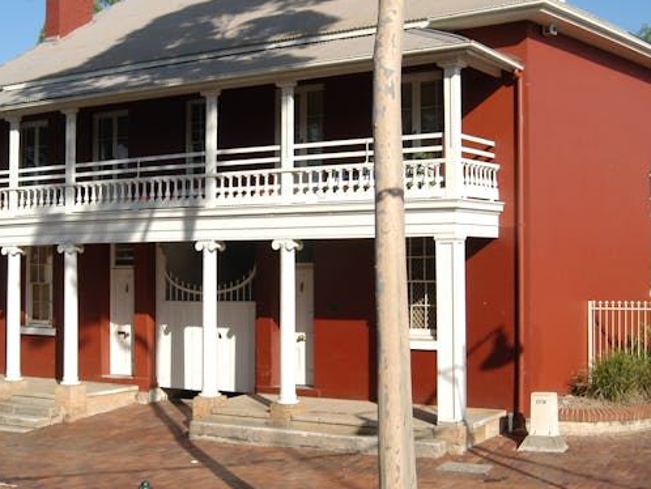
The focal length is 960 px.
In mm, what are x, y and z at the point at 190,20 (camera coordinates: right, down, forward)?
(-2858, -4735, 20273)

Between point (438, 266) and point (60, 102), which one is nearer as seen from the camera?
point (438, 266)

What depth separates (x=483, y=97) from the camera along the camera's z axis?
15302 mm

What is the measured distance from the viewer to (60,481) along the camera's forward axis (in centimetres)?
1243

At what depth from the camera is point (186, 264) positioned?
1863cm

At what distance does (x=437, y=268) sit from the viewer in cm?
1346

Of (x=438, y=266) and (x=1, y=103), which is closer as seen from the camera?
(x=438, y=266)

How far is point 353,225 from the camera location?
14.2 metres

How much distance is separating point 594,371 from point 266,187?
5954 mm

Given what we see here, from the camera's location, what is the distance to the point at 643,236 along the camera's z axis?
18.1 m

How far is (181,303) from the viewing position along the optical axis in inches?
728

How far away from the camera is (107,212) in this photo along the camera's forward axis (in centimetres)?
1667

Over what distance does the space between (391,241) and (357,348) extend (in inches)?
351

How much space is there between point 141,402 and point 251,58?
6.85m

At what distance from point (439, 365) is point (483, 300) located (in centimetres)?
226

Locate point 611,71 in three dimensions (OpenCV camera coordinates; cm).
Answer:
(517, -314, 1732)

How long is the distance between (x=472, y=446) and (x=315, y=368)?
3913 millimetres

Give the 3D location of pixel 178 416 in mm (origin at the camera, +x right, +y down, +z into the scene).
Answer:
(-2612, 3053, 17025)

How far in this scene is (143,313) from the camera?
61.1ft

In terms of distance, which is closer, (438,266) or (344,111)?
(438,266)

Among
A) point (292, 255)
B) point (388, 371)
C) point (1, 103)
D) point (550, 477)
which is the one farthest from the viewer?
point (1, 103)

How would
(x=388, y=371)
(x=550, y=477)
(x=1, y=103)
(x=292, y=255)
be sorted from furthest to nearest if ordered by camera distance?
(x=1, y=103) → (x=292, y=255) → (x=550, y=477) → (x=388, y=371)

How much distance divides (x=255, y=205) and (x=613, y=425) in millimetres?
6309
